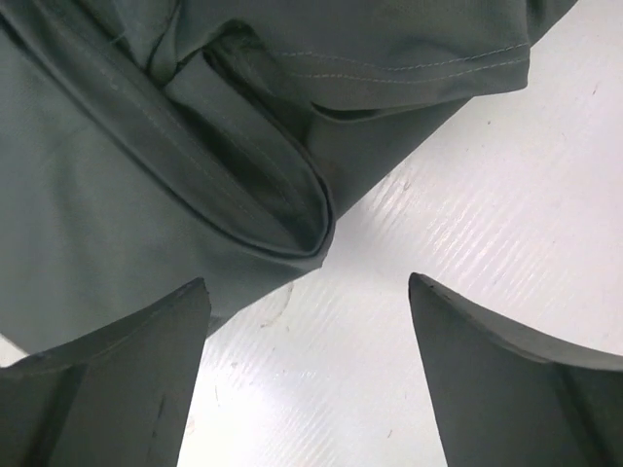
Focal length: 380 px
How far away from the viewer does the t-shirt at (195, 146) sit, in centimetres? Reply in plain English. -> The camera depth at the t-shirt at (195, 146) is 16.9 cm.
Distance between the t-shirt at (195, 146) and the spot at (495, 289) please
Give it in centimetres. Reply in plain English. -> Between the t-shirt at (195, 146) and the spot at (495, 289), the distance is 18.0 cm.
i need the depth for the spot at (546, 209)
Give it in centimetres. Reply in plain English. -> Looking through the camera, the spot at (546, 209) is about 20.1 cm away.
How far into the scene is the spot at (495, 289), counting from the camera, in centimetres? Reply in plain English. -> From the viewpoint of this photo, the spot at (495, 289) is 21.7 cm away.
